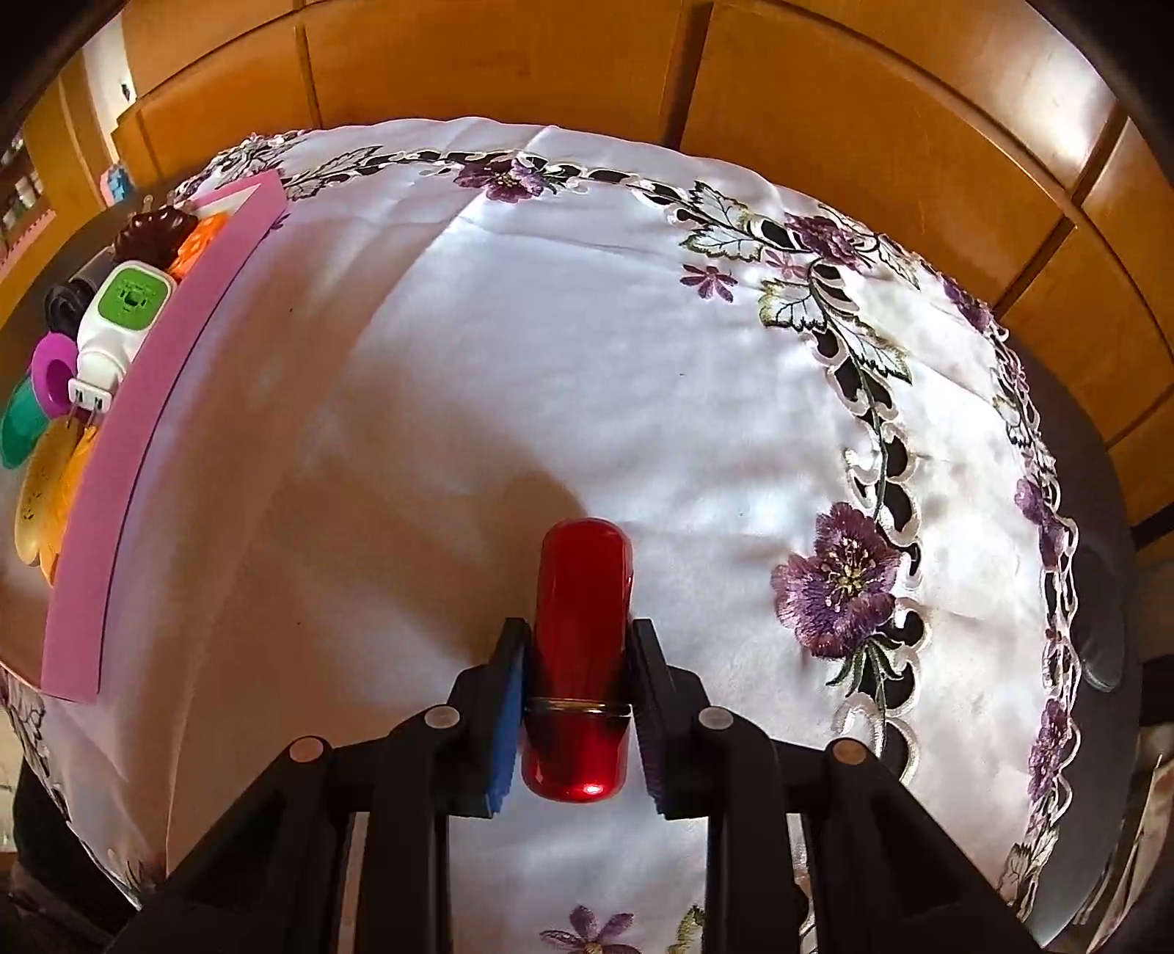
object width the glossy red capsule (inches):
0.9
